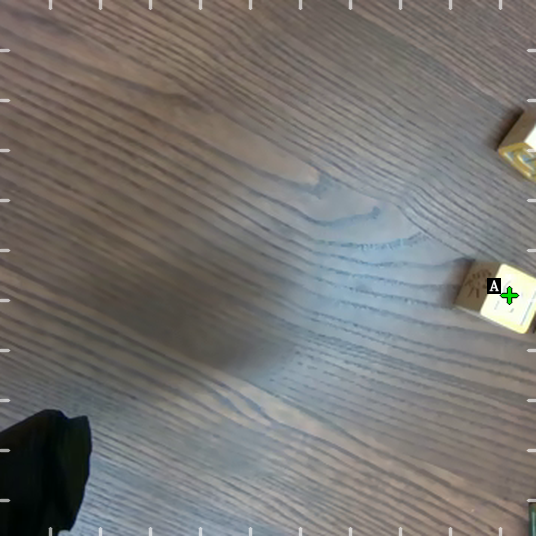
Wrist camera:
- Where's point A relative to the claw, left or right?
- right
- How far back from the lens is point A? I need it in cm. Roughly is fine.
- 26 cm
